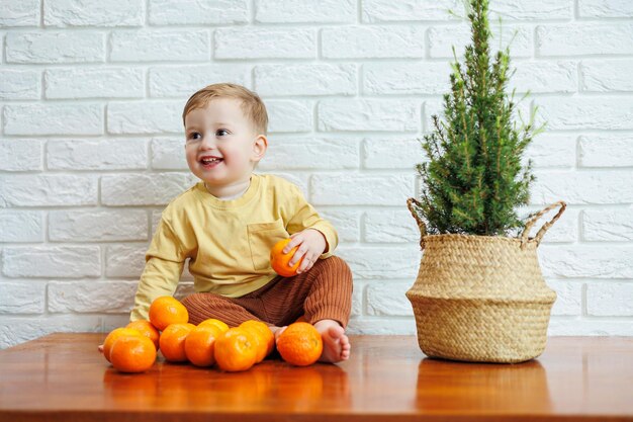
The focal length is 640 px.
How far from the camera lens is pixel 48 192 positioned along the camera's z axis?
77.6 inches

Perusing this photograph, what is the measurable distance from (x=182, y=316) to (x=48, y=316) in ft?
2.30

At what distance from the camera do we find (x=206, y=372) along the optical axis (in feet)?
4.36

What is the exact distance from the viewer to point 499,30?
1.88m

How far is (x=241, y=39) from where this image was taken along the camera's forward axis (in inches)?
76.3

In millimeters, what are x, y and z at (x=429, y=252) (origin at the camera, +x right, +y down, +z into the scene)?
(258, 95, 1468)

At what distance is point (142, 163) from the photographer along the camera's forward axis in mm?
1957

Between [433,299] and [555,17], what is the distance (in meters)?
1.01

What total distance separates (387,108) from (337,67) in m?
0.20

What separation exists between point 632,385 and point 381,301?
2.67 ft

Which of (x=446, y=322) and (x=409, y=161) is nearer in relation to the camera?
(x=446, y=322)

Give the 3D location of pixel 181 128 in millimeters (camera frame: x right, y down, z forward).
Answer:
(-410, -252, 1950)

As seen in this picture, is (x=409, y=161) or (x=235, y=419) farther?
(x=409, y=161)

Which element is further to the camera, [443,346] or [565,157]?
[565,157]

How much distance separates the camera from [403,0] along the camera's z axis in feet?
6.26

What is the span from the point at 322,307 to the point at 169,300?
1.18 ft

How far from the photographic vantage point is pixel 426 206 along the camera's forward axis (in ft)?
4.93

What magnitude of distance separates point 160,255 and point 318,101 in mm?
645

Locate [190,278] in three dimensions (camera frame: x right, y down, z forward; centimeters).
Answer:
(-38, 21, 196)

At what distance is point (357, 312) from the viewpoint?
1.91 metres

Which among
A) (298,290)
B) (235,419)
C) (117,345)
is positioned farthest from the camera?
(298,290)

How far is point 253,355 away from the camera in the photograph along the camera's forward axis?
1322 mm

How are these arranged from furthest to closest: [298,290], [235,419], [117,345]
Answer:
[298,290], [117,345], [235,419]
